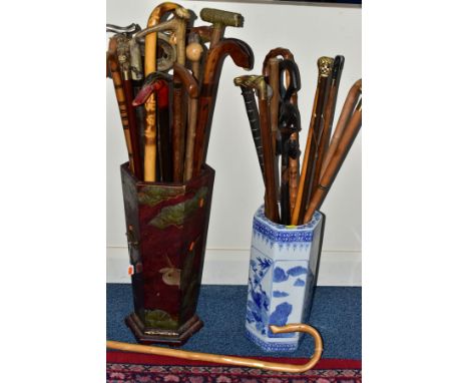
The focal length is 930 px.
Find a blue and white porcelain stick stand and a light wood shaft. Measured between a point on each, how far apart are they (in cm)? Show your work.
Blue and white porcelain stick stand: pixel (281, 279), depth ≈ 320.7 cm
Light wood shaft: pixel (235, 358), depth ≈ 318.2 cm
Gap across the image ≈ 31.3 cm
Depth gap = 320.7 - 318.2 = 2.5 cm
Total distance = sqrt(gap across the image^2 + depth gap^2) = sqrt(31.3^2 + 2.5^2) = 31.4 cm
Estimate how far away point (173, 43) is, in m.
3.11
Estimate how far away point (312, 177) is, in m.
3.32
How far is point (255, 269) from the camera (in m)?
3.28
